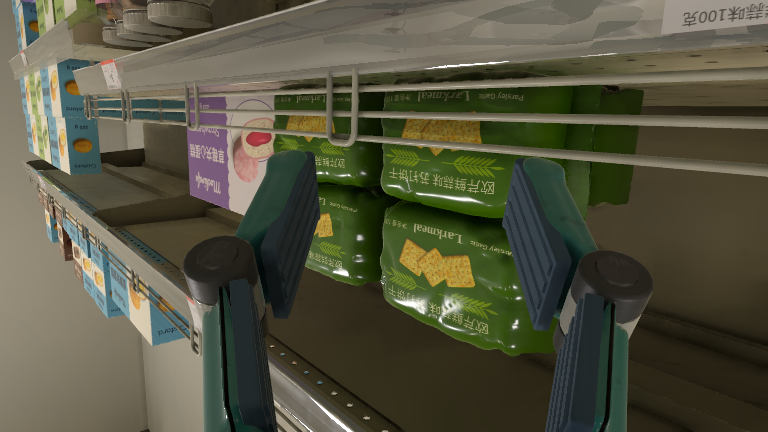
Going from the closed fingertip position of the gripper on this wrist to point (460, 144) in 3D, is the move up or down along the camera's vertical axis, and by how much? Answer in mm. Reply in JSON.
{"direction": "up", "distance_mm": 30}

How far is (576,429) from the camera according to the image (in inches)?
2.93

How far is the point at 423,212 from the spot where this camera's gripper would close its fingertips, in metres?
0.117

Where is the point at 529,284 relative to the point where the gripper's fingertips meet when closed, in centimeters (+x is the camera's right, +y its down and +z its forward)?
(2.9, 1.9, -1.7)

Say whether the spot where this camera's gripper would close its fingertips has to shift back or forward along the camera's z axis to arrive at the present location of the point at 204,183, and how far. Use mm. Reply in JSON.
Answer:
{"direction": "forward", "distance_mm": 420}

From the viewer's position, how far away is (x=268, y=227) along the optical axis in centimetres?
11.1

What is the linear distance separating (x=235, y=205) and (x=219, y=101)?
0.366ft

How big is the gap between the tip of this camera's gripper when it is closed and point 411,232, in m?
0.119

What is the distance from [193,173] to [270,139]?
20.1 cm

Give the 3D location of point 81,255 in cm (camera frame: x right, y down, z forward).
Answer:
(-69.0, 9.0, 107.8)

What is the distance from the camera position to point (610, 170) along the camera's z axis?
0.245 m

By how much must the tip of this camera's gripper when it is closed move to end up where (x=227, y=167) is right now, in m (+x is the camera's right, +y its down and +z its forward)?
(-0.175, -0.050, 0.367)

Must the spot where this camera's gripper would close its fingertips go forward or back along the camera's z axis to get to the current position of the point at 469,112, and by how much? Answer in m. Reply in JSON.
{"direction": "forward", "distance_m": 0.079}

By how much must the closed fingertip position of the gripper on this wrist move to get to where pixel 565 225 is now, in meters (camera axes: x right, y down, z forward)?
(0.034, 0.004, -0.026)

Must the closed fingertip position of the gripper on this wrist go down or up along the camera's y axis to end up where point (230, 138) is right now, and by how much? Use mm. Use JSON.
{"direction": "up", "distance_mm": 79}

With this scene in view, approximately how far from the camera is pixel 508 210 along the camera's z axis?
0.142 meters

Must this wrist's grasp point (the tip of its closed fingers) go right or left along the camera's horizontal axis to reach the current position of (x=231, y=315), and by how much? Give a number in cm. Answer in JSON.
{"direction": "left", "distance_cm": 3.7}

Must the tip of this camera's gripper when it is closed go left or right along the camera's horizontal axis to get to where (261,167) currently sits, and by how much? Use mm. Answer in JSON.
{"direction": "left", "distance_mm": 124}

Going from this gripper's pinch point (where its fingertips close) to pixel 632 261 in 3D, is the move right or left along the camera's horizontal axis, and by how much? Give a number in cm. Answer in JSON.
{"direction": "right", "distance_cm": 4.5}
